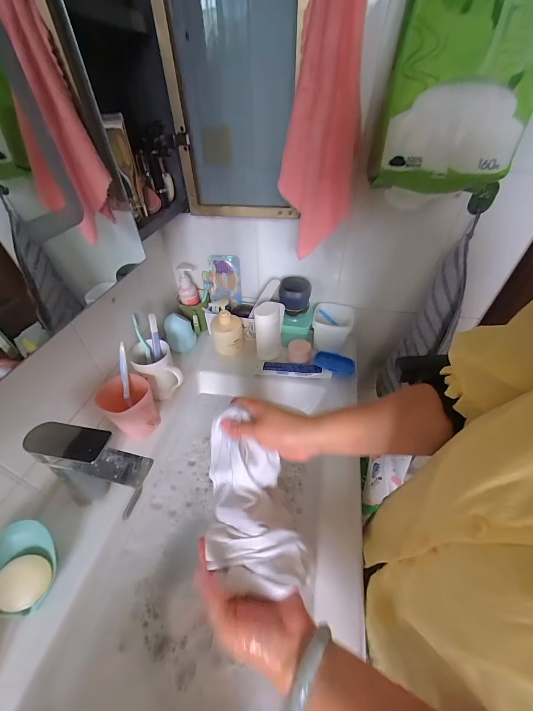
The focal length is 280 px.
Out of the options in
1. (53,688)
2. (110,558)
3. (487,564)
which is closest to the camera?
(487,564)

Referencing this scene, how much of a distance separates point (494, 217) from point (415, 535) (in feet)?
1.932

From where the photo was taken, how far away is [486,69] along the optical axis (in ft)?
1.205

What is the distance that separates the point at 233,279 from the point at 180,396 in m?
0.325

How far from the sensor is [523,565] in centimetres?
15.4

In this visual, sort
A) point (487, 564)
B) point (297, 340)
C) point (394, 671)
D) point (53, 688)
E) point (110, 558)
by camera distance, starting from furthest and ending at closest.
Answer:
point (297, 340)
point (110, 558)
point (53, 688)
point (394, 671)
point (487, 564)

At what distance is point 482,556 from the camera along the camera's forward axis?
17.2cm

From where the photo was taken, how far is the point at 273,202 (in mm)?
831

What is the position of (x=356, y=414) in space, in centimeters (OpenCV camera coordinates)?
(10.7, 7.0, 33.1)

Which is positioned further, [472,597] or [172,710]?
[172,710]

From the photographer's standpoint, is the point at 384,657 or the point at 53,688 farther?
the point at 53,688

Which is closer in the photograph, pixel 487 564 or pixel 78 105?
pixel 487 564

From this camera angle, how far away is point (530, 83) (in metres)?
0.356

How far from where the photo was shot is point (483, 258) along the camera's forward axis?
58.7cm

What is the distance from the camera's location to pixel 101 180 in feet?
1.860

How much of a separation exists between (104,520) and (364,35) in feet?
2.530

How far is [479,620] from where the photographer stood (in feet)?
0.530

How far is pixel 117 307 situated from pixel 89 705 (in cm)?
58.0

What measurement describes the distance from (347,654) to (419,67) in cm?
69.5

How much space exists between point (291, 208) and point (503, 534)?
0.553 meters

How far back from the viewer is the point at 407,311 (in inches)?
27.55

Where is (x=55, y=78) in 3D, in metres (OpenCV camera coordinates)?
(-0.354, -0.465, 0.465)

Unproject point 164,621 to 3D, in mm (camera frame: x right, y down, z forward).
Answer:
(-149, 386, 403)
